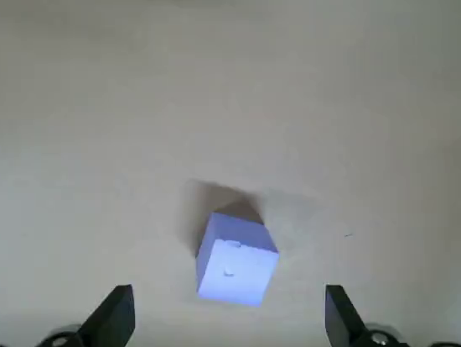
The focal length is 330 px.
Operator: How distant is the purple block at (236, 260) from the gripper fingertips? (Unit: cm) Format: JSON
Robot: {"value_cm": 12.7}
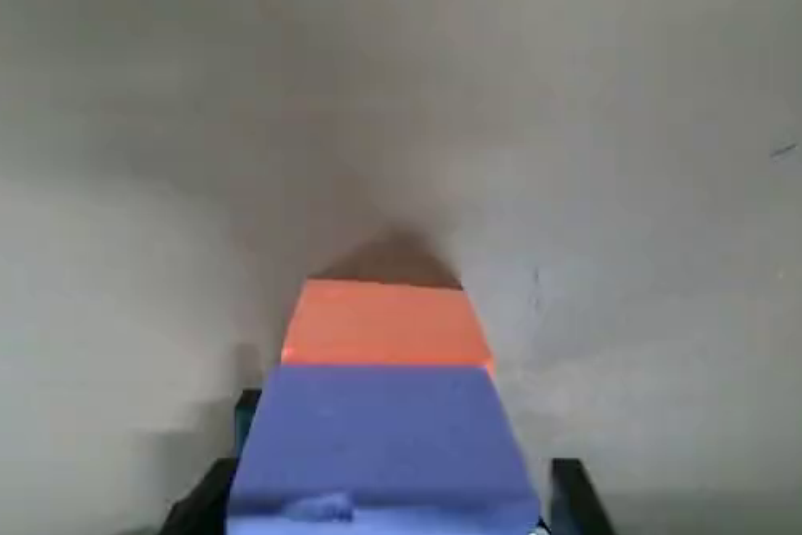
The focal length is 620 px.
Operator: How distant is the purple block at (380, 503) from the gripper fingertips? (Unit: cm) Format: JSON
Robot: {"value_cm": 4.1}
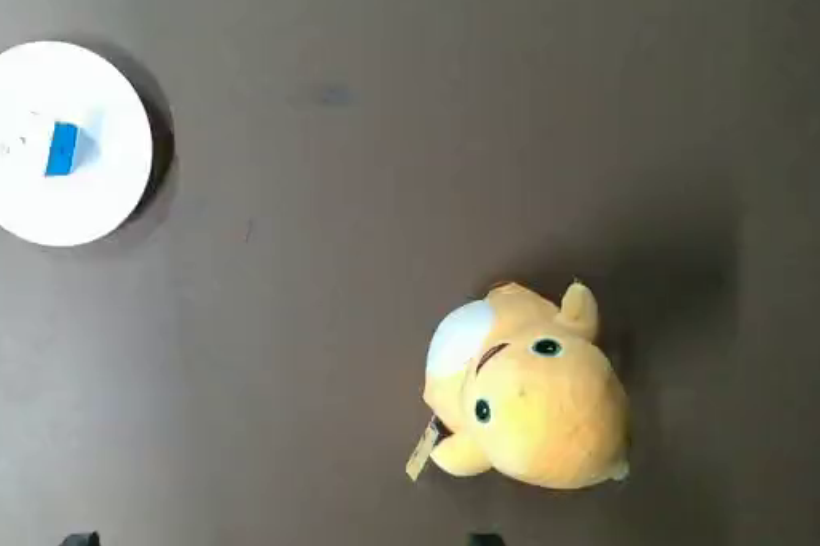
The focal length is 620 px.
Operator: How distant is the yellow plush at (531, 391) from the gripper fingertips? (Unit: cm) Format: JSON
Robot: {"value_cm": 27.6}
